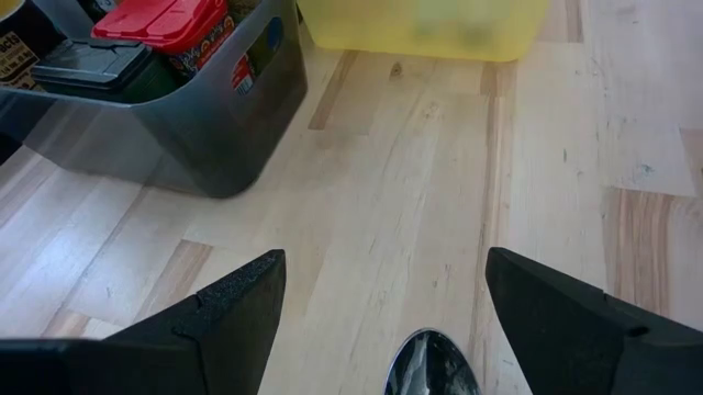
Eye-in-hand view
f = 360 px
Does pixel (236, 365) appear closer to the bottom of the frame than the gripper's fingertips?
yes
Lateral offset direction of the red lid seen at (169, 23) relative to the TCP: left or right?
left
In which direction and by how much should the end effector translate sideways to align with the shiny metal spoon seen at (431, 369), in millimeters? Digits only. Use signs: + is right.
18
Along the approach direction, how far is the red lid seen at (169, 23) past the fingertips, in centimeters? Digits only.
10
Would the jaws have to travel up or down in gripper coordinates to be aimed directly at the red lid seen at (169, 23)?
up
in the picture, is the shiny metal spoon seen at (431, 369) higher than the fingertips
no
